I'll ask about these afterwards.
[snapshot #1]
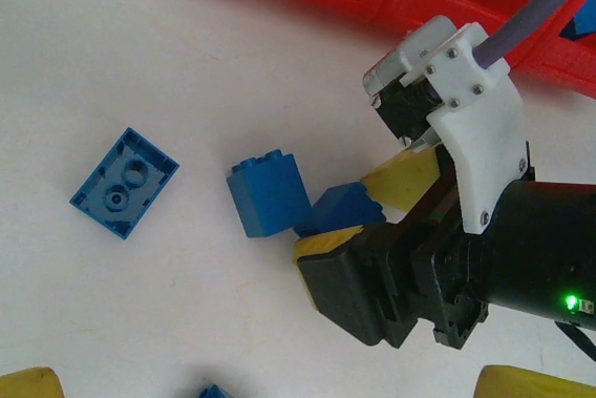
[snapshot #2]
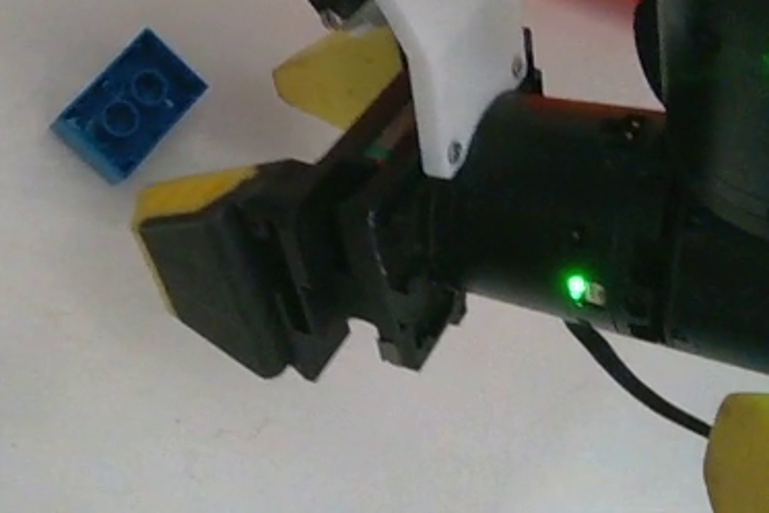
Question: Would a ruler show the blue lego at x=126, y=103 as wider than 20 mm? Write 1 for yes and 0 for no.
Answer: 1

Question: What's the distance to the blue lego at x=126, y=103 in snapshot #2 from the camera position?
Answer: 287 mm

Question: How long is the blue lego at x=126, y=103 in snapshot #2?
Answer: 51 mm

